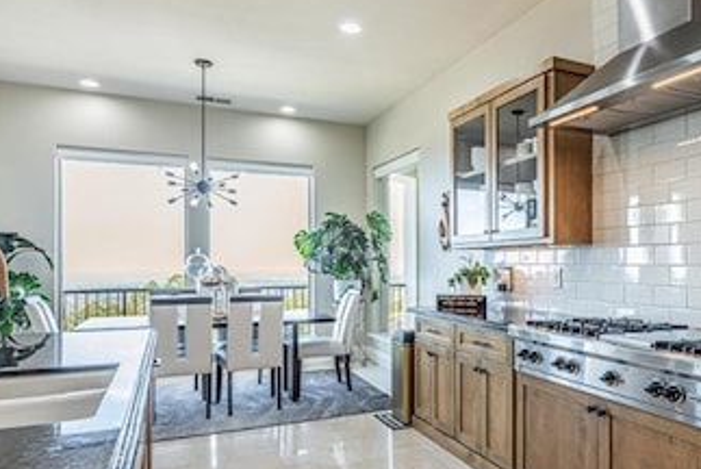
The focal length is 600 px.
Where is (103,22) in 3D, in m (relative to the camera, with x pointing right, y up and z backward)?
(-1.70, 1.50, -4.84)

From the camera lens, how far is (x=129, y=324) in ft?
16.9

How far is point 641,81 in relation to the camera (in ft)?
7.42

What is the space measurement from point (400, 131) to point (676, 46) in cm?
425

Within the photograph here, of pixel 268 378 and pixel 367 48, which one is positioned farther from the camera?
pixel 268 378

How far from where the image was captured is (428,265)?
225 inches

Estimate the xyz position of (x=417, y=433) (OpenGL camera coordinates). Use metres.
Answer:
(0.50, -1.41, -4.20)

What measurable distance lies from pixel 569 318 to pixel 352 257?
339cm

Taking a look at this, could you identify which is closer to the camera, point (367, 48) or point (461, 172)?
point (461, 172)

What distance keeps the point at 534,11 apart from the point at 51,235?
507 cm

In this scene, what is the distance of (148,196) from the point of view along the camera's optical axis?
7.09 m

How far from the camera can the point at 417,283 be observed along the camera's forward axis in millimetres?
5990

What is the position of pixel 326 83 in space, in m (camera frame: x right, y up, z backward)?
(-0.17, 1.43, -6.00)

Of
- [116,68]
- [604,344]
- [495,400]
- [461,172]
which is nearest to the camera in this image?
[604,344]

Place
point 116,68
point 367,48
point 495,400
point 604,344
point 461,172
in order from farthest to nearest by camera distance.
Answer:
point 116,68 > point 367,48 > point 461,172 > point 495,400 > point 604,344

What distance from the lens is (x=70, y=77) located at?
6281 millimetres

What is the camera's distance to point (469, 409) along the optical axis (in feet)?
11.4

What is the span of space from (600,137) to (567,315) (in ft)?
3.51

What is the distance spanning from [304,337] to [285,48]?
2.54 m

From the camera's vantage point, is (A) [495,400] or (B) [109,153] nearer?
(A) [495,400]

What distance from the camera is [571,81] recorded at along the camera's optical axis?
10.5 feet

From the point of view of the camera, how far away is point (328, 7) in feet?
14.0

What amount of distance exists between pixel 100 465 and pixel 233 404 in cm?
426
